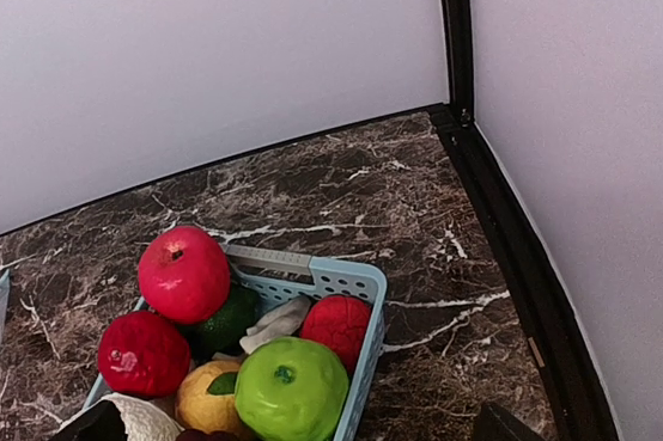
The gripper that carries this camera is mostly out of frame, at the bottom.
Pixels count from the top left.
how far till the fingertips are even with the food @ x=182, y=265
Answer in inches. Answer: ~7.7 in
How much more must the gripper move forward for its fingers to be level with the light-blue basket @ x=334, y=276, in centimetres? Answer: ~20.9 cm
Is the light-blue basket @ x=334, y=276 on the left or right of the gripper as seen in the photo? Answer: Right
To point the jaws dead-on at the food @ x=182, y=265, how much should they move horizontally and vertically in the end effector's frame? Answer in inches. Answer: Left 3.5 in, then down 2.8 in
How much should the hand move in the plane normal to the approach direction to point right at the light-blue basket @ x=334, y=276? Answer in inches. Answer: Right 1.1 in, then down 3.5 in
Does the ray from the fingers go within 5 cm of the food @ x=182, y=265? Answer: No
